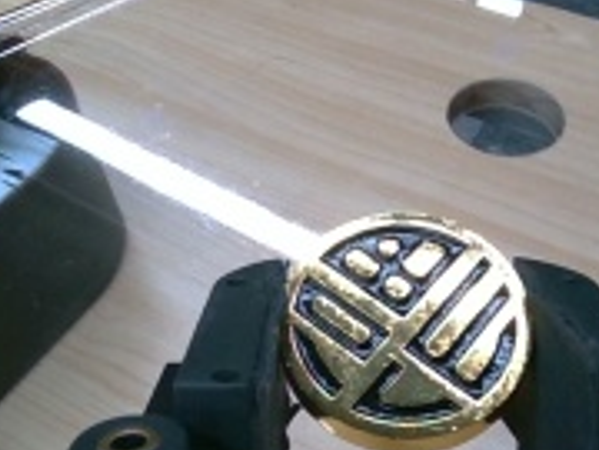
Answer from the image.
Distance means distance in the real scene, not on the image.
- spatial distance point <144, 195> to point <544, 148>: 6.5 inches.
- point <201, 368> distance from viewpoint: 3.0 inches.
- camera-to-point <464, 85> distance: 12.8 inches.
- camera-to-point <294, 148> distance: 12.1 inches.
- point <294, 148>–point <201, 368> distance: 9.3 inches.
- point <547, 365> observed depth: 3.3 inches.
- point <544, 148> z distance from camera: 11.7 inches.
